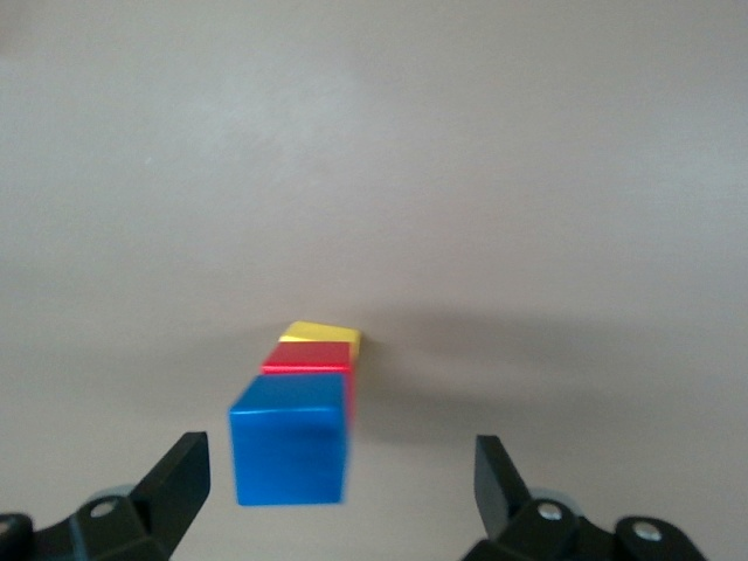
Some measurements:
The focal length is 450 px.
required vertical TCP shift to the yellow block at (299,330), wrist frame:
0.8 centimetres up
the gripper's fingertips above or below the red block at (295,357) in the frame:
below
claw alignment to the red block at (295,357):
3.5 centimetres to the left, then 0.5 centimetres up
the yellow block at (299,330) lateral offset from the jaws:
4.2 centimetres to the left
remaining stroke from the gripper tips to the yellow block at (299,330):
15.7 centimetres
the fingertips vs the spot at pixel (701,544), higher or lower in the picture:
higher
